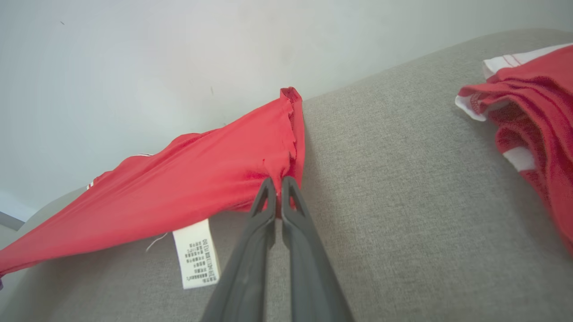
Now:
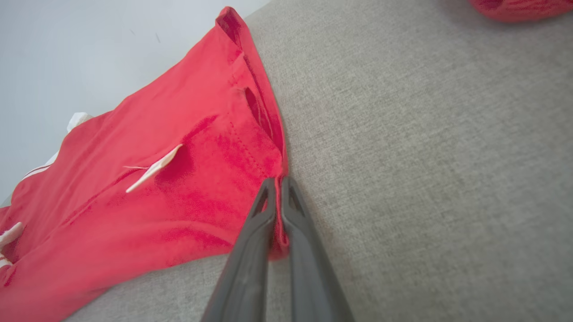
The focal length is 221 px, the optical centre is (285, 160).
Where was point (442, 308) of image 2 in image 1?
out of view
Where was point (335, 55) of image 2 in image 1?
[399, 224]
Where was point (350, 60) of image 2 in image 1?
[416, 240]
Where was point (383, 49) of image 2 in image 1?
[453, 241]
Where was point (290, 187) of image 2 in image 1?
on the gripper
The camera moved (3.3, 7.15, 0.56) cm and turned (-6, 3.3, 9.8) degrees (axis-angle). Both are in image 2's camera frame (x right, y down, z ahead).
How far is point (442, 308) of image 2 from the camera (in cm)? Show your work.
In image 1: out of view, so can't triangulate
Depth ≈ 6.0 cm
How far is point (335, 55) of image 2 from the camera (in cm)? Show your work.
In image 1: (399, 224)
Lens distortion: small
With the camera's turn undone = (399, 224) rotated by (6, -3.3, -9.8) degrees = (388, 180)
Disparity in y = 180 - 55 = 125 px
Pixels from centre = 180 - 160 = 20 px
Depth = (focal length × move down - pixels from centre × move ahead) / disparity = (221 × 7.15 - 20 × 0.56) / 125 = (1580.15 - 11.2) / 125 = 1568.95 / 125 = 12.6 cm
